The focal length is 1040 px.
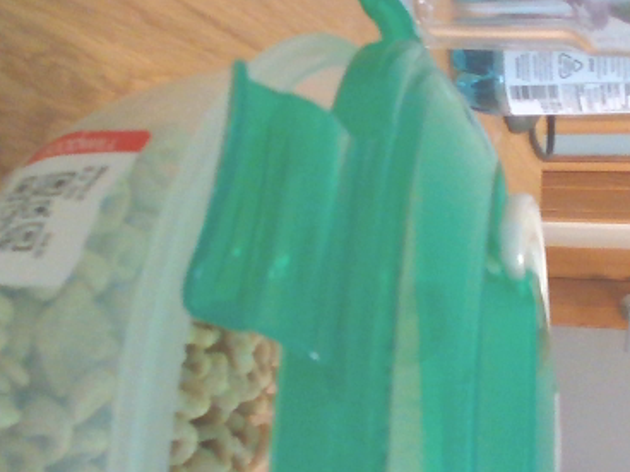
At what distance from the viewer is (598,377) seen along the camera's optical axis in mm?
2205

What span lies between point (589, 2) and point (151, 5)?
22.7 cm

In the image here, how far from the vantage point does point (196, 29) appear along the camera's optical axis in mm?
327

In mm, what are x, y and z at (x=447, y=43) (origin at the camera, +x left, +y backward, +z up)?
(-65, -510, 95)

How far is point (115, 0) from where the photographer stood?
286 millimetres

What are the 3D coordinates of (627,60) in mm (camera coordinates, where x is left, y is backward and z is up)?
(-169, -561, 95)

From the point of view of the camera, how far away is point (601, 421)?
7.133 ft

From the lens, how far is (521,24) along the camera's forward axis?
0.475m

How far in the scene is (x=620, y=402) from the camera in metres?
2.171

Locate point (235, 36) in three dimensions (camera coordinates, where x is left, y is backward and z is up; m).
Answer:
(0.027, -0.351, 0.068)

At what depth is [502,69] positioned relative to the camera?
59.0cm

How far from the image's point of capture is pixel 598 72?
1.861 feet

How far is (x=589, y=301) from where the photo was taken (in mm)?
2243
